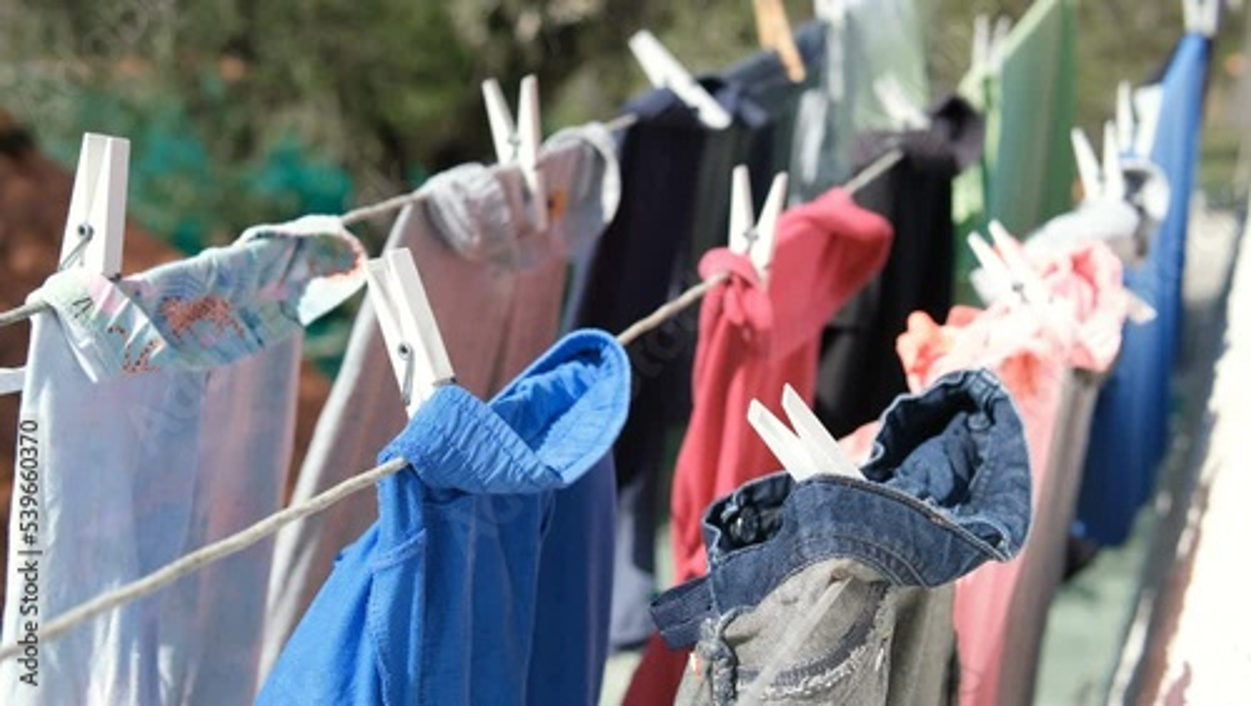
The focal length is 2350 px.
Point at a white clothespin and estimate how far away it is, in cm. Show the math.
Pixel: (409, 326)
Endpoints: (386, 251), (426, 399)
Apparent span = √((426 − 386)² + (399 − 251)²) = 153 px
Physical span ≈ 6.3 cm
Distance from the camera = focal length × physical span ÷ apparent span = 2350 × 6.3 ÷ 153 = 96.8 cm
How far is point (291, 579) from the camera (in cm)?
120.5
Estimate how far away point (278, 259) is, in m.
1.106
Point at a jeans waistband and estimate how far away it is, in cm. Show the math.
Pixel: (879, 516)
Endpoints: (654, 602), (1024, 441)
Apparent span = √((1024 − 654)² + (602 − 441)²) = 404 px
Physical span ≈ 16.9 cm
Distance from the camera = focal length × physical span ÷ apparent span = 2350 × 16.9 ÷ 404 = 98.3 cm
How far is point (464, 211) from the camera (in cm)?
122.8
